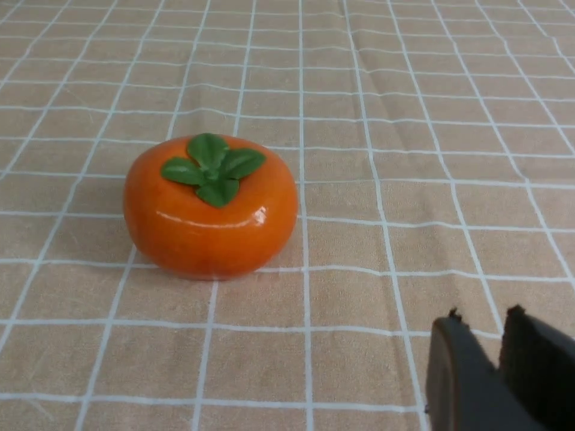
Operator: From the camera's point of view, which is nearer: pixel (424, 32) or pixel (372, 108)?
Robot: pixel (372, 108)
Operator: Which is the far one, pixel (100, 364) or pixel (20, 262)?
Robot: pixel (20, 262)
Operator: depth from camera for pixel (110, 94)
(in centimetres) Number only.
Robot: 43.5
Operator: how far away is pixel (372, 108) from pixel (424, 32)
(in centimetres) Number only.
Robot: 16.2
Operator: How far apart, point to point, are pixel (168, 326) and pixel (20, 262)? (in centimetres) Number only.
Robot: 9.7
